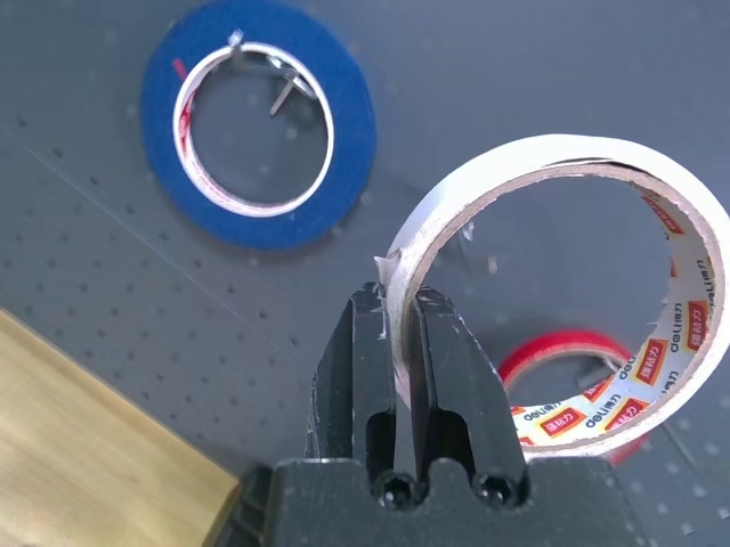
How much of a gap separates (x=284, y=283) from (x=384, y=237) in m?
0.065

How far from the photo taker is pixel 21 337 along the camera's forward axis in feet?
0.993

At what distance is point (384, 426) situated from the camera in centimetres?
7.8

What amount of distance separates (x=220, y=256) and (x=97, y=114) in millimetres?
100

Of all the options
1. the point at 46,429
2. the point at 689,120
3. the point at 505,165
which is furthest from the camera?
the point at 46,429

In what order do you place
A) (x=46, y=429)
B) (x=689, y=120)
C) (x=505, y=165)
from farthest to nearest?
(x=46, y=429) > (x=689, y=120) > (x=505, y=165)

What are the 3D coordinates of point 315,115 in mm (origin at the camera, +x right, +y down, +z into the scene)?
(-21, -76, 218)

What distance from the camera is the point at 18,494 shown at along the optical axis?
0.245 meters

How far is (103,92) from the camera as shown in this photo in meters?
0.237

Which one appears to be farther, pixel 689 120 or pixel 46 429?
pixel 46 429

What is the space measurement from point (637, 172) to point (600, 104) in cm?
12.1

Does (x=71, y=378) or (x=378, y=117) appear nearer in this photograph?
(x=378, y=117)

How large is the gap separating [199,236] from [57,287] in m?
0.114

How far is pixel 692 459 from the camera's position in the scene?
26.1cm

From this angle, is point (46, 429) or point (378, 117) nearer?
point (378, 117)

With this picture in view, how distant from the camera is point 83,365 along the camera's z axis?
313 mm

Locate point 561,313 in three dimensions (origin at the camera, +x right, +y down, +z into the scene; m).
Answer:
(0.108, 0.022, 0.239)

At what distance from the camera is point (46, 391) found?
28.9cm

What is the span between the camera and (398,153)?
0.222 m

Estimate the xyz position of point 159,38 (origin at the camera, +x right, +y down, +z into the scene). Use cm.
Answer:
(-9.9, -11.6, 22.2)

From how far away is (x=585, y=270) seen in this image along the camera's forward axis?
0.749ft

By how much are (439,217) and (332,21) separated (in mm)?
147

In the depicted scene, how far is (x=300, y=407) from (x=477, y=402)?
0.233 meters
